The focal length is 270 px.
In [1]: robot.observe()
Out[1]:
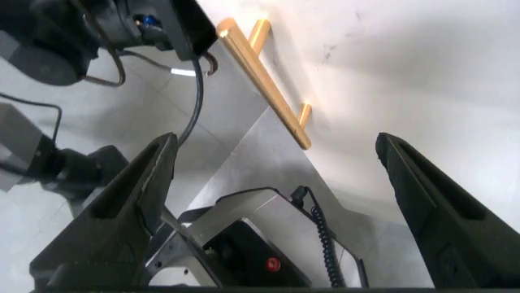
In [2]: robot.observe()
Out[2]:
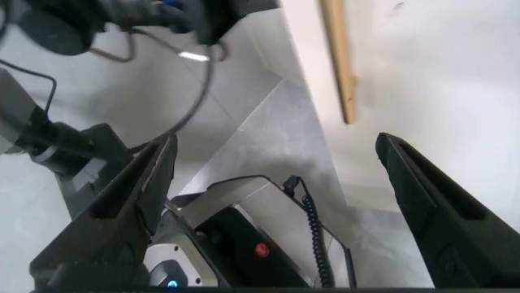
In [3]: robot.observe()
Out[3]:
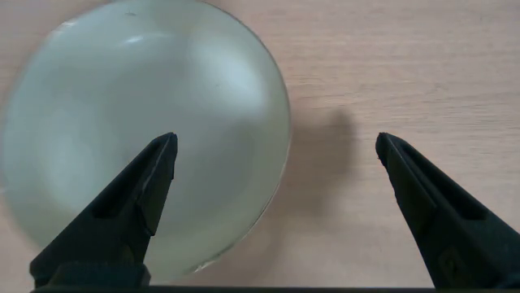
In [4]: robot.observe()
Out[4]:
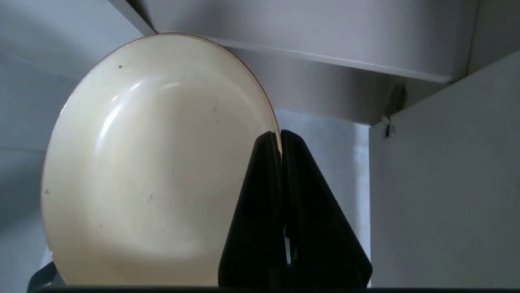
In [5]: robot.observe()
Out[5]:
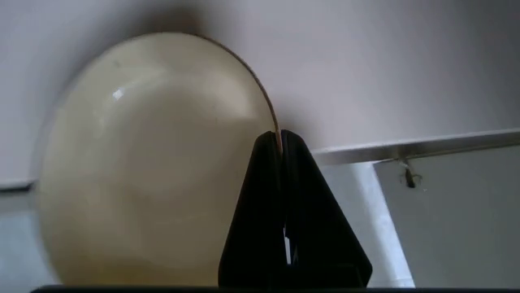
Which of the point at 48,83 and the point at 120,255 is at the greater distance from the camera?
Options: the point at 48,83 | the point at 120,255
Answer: the point at 48,83
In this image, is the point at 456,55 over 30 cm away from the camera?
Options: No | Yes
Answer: No
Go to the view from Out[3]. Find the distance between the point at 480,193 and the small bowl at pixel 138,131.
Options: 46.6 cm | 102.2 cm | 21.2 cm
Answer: 21.2 cm
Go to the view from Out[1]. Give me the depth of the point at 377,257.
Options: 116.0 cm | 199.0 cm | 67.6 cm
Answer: 67.6 cm
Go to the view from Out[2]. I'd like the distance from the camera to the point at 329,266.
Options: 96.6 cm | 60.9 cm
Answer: 60.9 cm
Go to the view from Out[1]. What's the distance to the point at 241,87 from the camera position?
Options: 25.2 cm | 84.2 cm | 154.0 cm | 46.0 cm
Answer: 84.2 cm
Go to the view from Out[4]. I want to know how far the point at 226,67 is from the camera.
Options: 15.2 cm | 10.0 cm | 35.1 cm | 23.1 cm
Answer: 15.2 cm
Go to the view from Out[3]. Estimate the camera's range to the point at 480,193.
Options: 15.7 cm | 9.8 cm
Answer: 15.7 cm
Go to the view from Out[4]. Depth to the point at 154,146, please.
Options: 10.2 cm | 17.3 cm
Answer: 17.3 cm
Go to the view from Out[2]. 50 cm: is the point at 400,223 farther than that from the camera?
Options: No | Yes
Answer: Yes
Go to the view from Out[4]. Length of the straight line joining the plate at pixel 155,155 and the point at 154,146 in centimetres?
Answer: 0.6 cm
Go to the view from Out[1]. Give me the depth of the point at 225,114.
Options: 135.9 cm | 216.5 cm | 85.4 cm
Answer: 85.4 cm
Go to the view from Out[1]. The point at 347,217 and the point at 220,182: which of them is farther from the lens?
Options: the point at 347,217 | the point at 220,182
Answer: the point at 220,182
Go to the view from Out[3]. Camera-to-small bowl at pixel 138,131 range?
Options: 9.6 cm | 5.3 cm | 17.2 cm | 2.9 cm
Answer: 17.2 cm
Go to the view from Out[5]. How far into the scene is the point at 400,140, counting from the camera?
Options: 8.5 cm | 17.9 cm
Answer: 17.9 cm
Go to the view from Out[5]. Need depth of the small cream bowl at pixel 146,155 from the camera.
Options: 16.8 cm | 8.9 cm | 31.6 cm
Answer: 16.8 cm
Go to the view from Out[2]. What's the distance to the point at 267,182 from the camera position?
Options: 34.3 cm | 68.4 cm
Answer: 68.4 cm
